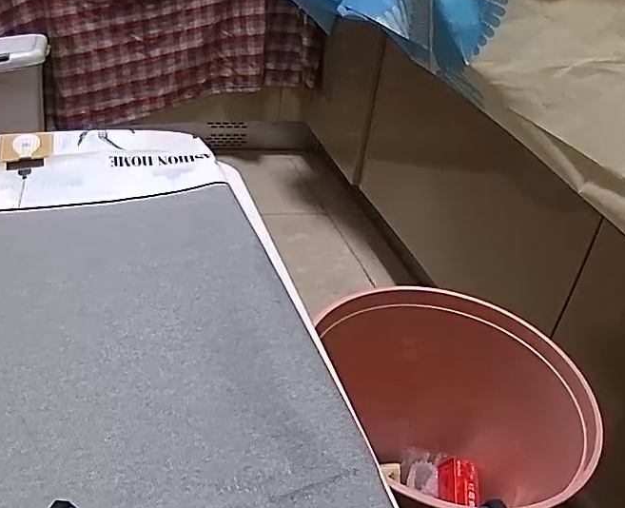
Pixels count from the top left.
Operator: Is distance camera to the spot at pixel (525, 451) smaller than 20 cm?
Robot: no
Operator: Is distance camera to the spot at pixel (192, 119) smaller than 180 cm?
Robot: yes
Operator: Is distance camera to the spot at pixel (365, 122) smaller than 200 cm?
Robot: yes
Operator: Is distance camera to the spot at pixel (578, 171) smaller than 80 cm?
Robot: yes
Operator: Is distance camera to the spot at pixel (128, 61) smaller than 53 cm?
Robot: no
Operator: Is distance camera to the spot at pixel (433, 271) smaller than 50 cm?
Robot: no
